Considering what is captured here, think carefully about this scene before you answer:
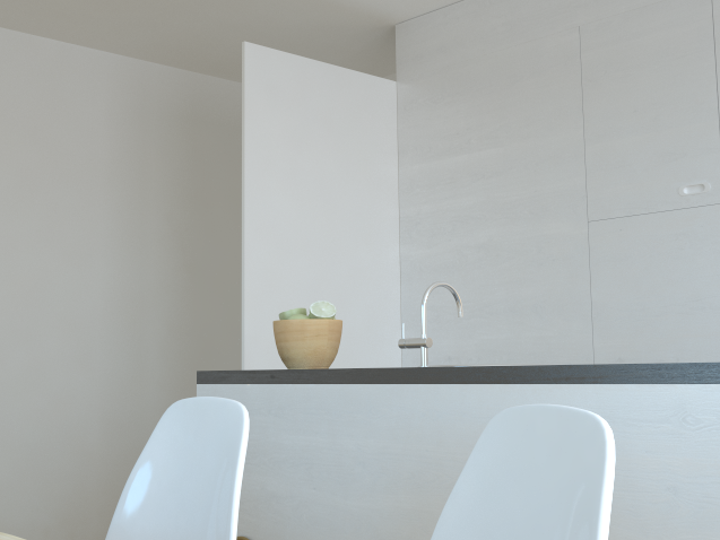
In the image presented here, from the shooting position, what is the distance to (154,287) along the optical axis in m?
5.56

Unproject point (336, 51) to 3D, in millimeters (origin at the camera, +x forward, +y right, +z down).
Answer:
(5515, -132, -1213)

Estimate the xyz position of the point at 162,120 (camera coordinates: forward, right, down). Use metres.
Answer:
(5.68, -1.13, -0.85)

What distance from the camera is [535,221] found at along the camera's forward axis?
439 cm

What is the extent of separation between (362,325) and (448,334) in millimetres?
408

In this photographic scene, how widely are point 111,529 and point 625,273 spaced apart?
2.70 m

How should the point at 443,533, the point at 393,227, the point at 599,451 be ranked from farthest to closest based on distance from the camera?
the point at 393,227, the point at 443,533, the point at 599,451

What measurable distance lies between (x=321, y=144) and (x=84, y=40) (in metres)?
1.55

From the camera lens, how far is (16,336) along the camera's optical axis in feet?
16.4

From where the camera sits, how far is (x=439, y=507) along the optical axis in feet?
7.61

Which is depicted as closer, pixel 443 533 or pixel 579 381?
pixel 443 533

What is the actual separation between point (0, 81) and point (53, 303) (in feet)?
3.79

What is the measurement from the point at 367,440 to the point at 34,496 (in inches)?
121

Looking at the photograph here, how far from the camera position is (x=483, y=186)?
4.61 meters

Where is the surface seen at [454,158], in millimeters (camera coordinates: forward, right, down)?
(4750, 452, -531)

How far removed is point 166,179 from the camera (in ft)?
18.6

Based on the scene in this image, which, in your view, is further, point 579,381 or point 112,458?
point 112,458

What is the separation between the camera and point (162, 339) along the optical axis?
5571 millimetres

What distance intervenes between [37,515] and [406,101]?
2763 mm

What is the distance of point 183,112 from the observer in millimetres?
5788

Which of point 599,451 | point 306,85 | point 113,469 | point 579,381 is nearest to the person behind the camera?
point 599,451

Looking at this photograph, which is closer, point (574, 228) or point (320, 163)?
point (574, 228)

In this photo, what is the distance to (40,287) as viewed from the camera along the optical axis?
510 centimetres
